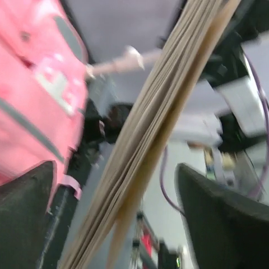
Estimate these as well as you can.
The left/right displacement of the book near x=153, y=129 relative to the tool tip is 0.020 m right.
